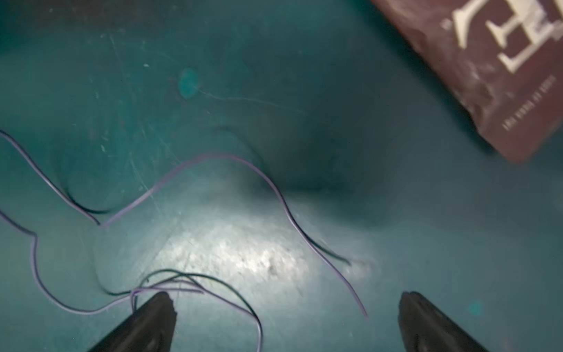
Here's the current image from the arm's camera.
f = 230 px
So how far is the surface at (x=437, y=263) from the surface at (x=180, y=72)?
0.183 metres
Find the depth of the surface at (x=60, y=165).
0.148 metres
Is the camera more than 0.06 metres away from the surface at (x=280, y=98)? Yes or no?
yes
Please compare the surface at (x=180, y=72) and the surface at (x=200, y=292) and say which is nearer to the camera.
the surface at (x=180, y=72)
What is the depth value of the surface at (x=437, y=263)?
0.138 metres
